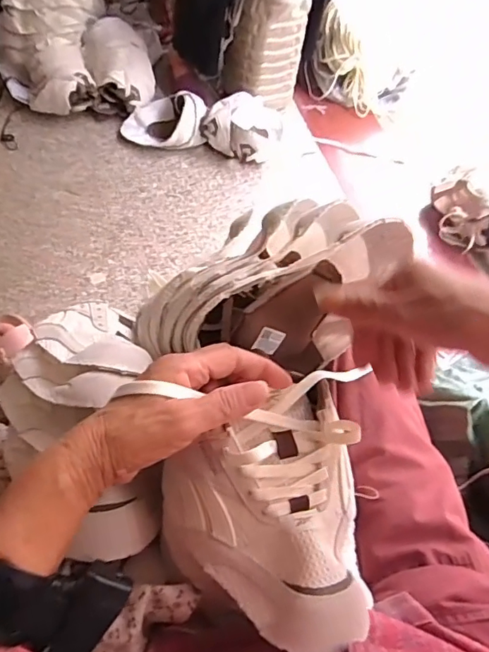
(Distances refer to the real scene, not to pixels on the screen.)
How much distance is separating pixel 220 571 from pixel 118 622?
0.08 m

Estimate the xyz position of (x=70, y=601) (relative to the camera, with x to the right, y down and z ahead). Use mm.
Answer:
(-97, 154, 270)

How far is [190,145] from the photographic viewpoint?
1.31m

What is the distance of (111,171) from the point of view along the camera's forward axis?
1.25m

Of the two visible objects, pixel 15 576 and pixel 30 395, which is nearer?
pixel 15 576

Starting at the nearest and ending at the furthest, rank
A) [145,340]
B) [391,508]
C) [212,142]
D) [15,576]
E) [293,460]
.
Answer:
[15,576], [293,460], [391,508], [145,340], [212,142]

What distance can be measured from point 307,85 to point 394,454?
52.80 inches

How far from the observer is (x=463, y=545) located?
0.40 metres

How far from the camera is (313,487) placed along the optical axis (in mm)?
338

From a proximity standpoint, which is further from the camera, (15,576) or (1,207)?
(1,207)

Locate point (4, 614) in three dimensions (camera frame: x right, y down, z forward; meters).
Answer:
(-0.122, 0.147, 0.245)

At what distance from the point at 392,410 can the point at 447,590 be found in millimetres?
152

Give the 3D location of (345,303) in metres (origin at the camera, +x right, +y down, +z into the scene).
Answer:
(0.067, -0.014, 0.336)

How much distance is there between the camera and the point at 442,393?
78.4cm

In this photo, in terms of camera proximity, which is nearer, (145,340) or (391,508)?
(391,508)

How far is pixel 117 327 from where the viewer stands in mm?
488

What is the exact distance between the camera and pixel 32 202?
3.781ft

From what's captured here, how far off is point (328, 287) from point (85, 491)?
20.1cm

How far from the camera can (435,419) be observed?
0.80 meters

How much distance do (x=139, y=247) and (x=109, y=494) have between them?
0.82 meters

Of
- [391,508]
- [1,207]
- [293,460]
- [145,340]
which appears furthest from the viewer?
[1,207]

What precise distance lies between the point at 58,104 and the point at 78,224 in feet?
1.21

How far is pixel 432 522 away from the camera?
400 millimetres
